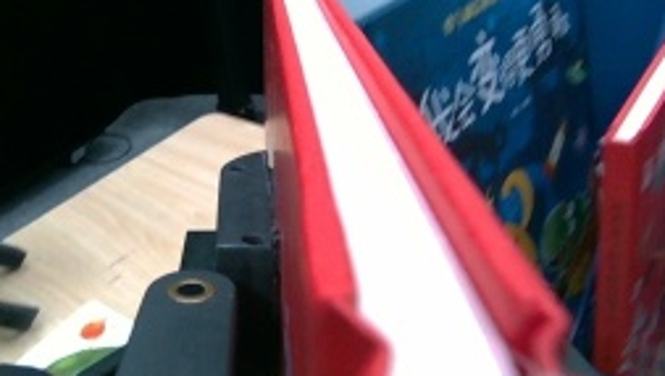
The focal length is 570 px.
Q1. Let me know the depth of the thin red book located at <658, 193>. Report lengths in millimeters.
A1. 271 millimeters

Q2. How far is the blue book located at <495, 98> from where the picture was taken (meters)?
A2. 0.319 meters

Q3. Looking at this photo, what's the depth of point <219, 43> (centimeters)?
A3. 169.5 centimeters

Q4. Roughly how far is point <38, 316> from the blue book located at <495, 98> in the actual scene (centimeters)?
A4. 43.9 centimeters

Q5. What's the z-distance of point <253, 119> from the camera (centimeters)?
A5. 186.9 centimeters

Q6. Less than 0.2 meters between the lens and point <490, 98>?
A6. no

